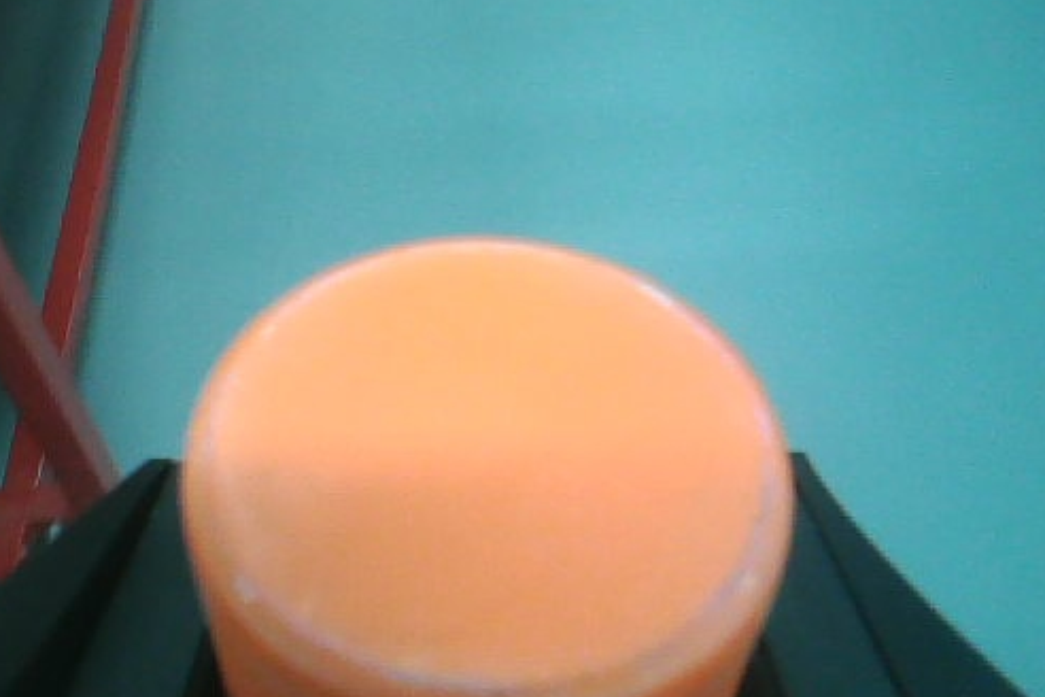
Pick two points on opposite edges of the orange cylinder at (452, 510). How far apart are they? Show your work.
Real size ~ 5.4 cm
Edge pixels: (183, 510), (793, 510)
Size in pixels = 793 - 183 = 610 px
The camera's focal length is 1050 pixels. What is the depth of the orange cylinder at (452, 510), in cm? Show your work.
Distance from the camera = focal length * real size / size in pixels = 1050 * 5.4 / 610 = 9.3 cm
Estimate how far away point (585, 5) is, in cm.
186.6
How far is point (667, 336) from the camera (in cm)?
10.6
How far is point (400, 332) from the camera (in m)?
0.11
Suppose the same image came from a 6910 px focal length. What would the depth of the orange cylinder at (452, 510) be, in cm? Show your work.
Distance from the camera = focal length * real size / size in pixels = 6910 * 5.4 / 610 = 61.2 cm
